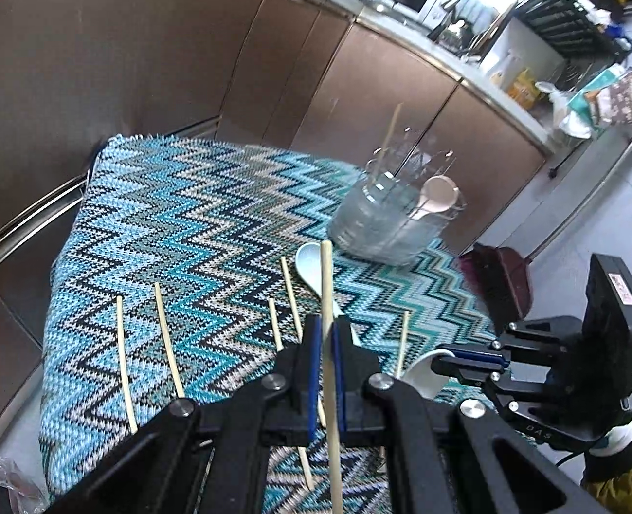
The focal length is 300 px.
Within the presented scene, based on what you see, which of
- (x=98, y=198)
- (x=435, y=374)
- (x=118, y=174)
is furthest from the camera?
(x=118, y=174)

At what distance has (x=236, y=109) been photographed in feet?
2.124

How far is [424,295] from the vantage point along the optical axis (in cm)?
41.7

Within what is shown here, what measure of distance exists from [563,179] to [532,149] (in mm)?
200

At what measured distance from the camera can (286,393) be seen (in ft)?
0.259

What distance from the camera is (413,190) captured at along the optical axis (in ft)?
1.107

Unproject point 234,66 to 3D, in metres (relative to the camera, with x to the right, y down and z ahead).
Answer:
(-0.175, -0.392, 0.514)

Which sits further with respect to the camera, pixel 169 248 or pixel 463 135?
pixel 463 135

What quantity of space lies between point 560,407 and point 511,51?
65.19 inches

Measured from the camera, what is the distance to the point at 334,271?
1.226 feet

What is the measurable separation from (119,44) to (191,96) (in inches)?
8.89

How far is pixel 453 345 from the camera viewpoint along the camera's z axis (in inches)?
7.98

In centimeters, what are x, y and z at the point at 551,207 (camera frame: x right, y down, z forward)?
(78.6, -15.8, 75.8)

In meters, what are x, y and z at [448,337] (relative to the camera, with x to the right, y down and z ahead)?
(0.185, 0.115, 0.382)

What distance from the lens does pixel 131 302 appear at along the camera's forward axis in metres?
0.240

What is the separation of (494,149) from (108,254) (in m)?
1.172

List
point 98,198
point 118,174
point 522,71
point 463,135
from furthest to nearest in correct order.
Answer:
point 522,71 → point 463,135 → point 118,174 → point 98,198

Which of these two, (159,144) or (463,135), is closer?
(159,144)

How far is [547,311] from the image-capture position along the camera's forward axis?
28.40 inches

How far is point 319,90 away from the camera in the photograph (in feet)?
3.416

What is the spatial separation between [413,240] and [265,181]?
0.229 metres

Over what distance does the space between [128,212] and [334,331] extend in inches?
11.80

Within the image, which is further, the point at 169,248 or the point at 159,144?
the point at 159,144
